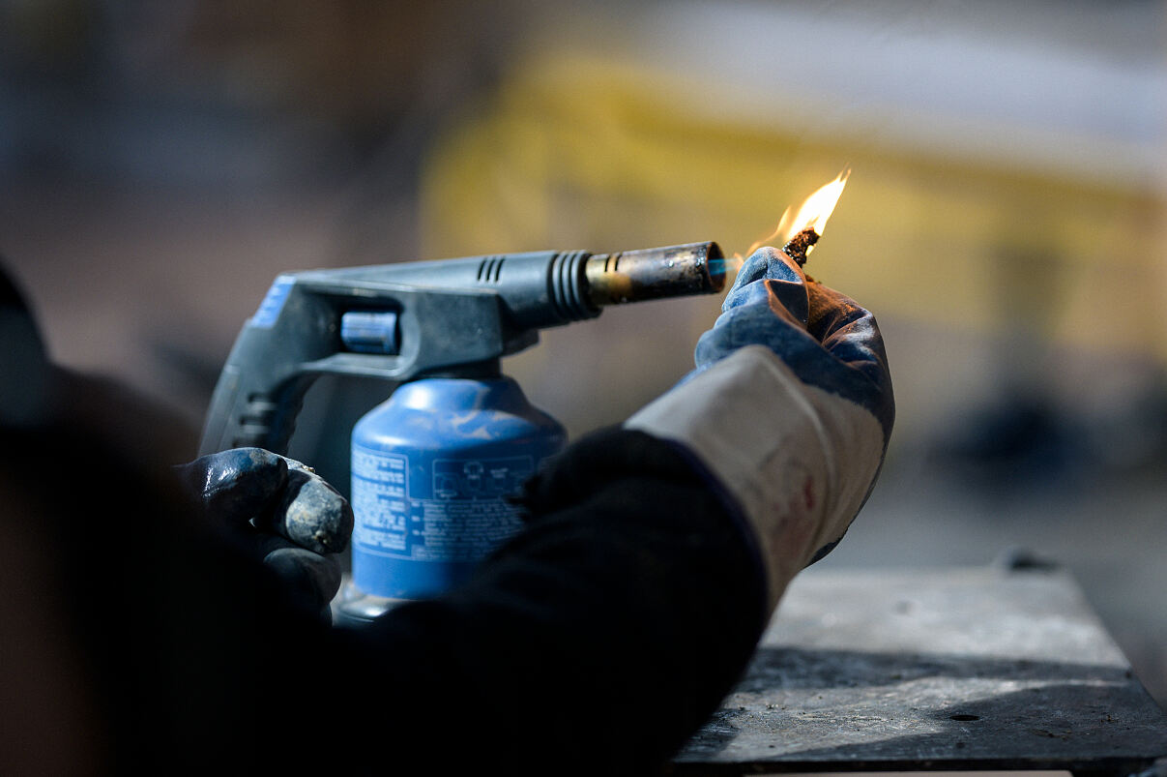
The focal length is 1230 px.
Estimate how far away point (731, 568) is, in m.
0.395
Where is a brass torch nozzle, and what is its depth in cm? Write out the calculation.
Position in the image: (655, 274)
Opposite edges: (587, 281), (725, 265)
Size in the image = √((725 - 587)² + (281 - 265)²) = 139 px
Physical size ≈ 6.1 cm
Distance from the camera = focal length · physical size / size in the image = 1230 · 6.1 / 139 = 54.0 cm
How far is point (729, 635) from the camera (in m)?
0.393
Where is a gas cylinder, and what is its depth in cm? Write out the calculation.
Position in the image: (438, 486)
Opposite edges: (344, 622), (510, 378)
Size in the image = √((510 - 344)² + (622 - 378)²) = 295 px
Physical size ≈ 13.5 cm
Distance from the camera = focal length · physical size / size in the image = 1230 · 13.5 / 295 = 56.3 cm
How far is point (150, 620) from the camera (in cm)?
33.9
